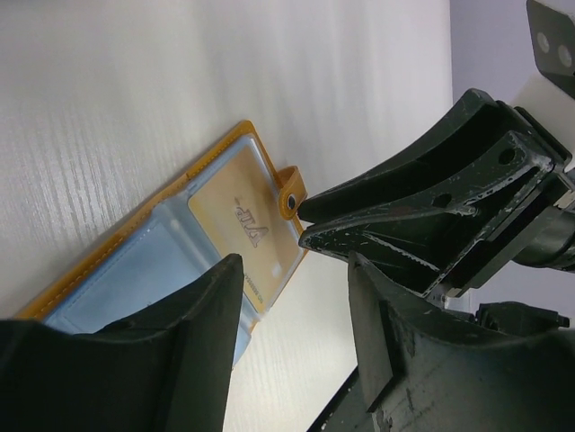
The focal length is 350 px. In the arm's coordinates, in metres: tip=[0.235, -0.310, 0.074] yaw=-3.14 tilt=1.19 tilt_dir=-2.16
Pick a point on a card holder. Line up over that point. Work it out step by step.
Card holder: pixel (230, 204)
Spot straight below the gripper: (212, 254)
Error right in the picture ≈ 0.011 m
Error up in the picture ≈ 0.026 m
Picture right, in the arm's axes = (cos(yaw), sin(yaw)) = (cos(-3.14), sin(-3.14)) = (-1.000, -0.002)
Picture up, in the arm's axes = (-sin(yaw), cos(yaw)) = (0.002, -1.000)
Move = error right · picture right + error up · picture up = 0.011 · (-1.000, -0.002) + 0.026 · (0.002, -1.000) = (-0.011, -0.026) m
Goal = tip + move = (0.235, -0.310) + (-0.011, -0.026) = (0.224, -0.336) m
Length of the move = √((-0.011)² + (-0.026)²) = 0.028 m
Lined up before the move (within 0.02 m)? 0.028 ≥ 0.02, so no
